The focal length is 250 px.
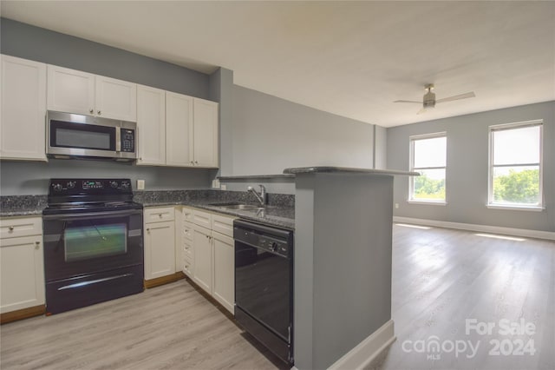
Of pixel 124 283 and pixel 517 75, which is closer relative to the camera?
pixel 124 283

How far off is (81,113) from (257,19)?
2004 mm

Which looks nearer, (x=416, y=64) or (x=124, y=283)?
(x=124, y=283)

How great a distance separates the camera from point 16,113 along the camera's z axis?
218cm

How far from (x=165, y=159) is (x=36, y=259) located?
1474 millimetres

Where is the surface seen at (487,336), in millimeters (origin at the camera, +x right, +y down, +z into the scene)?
(1578, 1136, 1845)

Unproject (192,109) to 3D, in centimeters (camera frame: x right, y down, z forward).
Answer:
(-111, -97, 318)

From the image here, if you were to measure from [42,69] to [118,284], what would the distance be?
2.15 m

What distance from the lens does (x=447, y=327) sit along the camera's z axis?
1.94 m

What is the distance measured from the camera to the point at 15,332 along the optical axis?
1.89 m

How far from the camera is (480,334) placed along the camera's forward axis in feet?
6.12

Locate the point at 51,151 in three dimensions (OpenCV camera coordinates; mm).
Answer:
(-2097, -310, 2281)

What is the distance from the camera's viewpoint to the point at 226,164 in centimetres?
353

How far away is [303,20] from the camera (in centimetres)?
246

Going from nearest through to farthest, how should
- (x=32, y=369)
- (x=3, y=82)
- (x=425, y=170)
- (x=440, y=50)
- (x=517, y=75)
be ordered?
1. (x=32, y=369)
2. (x=3, y=82)
3. (x=440, y=50)
4. (x=517, y=75)
5. (x=425, y=170)

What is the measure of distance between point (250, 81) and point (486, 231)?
595 centimetres

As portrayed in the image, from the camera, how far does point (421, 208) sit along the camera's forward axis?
655 cm

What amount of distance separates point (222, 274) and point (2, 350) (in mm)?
1526

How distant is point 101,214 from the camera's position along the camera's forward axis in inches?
91.0

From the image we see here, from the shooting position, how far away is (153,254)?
2652 millimetres

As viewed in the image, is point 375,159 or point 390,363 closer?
point 390,363

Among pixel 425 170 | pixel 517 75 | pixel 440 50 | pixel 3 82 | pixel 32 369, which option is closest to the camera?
pixel 32 369

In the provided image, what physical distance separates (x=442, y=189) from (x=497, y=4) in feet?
16.0
